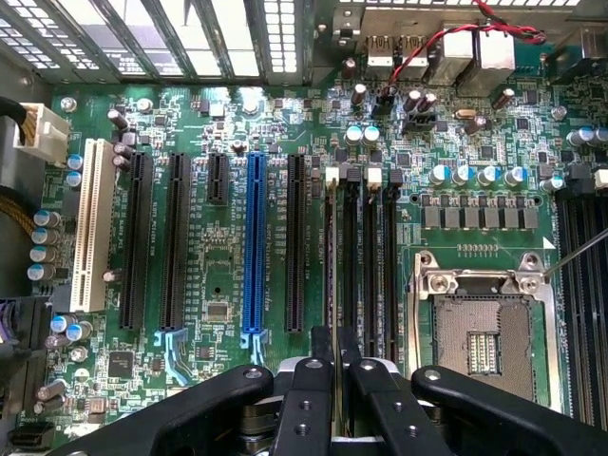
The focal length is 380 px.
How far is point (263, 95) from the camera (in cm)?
20.6
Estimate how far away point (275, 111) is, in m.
0.20
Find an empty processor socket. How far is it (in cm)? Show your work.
Location: (482, 348)
Opposite edges: (436, 347), (530, 347)
Size in pixels = 530 - 436 = 94 px
Real size ≈ 4.8 cm
Depth = focal length × real size / size in pixels = 380 × 4.8 / 94 = 19.4 cm
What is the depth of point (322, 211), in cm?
19.7
